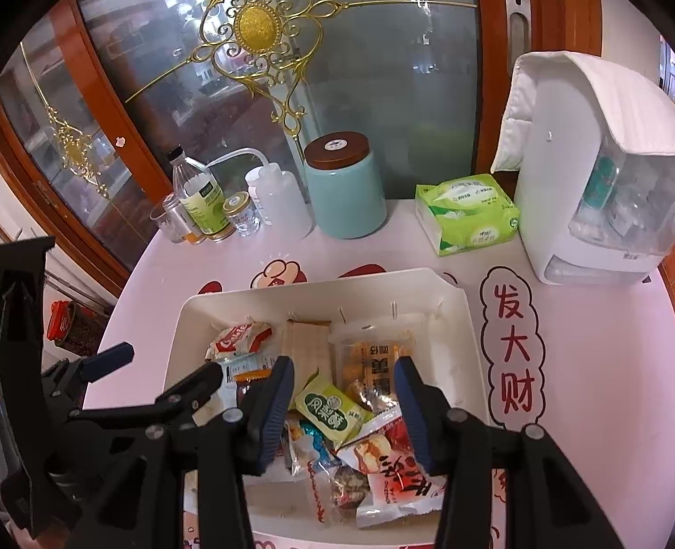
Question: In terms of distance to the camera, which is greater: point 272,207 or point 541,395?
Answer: point 272,207

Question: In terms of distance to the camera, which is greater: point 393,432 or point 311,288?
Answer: point 311,288

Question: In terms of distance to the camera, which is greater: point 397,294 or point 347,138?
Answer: point 347,138

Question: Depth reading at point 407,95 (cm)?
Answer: around 33.2 cm

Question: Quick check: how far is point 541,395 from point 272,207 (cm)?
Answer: around 44.1 cm

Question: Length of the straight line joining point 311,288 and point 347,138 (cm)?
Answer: around 21.5 cm

